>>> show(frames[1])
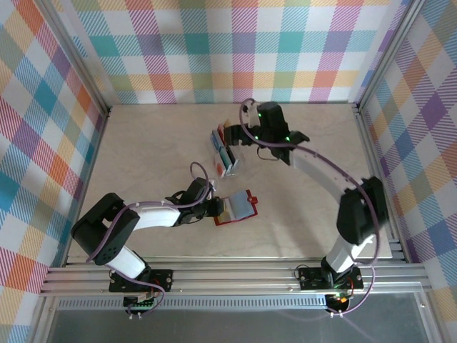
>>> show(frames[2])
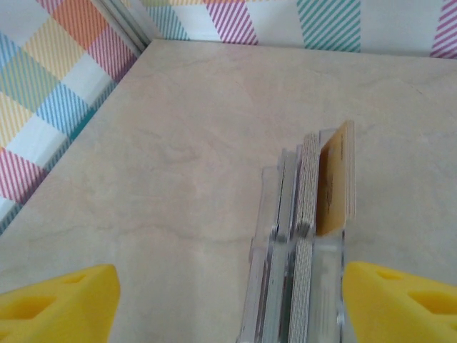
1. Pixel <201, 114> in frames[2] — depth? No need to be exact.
0.48 metres
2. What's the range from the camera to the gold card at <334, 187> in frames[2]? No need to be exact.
0.23 metres
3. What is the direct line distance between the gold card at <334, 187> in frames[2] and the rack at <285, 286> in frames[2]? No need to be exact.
0.09 metres
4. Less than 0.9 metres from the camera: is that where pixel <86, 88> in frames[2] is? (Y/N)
Y
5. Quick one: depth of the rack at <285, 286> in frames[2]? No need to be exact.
0.23 metres
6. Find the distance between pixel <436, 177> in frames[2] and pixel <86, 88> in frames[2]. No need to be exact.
0.67 metres
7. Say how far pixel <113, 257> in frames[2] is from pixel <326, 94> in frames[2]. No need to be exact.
0.39 metres
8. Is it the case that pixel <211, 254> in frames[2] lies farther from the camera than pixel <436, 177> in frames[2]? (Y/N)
Y
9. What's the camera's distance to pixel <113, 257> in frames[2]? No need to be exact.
0.41 metres
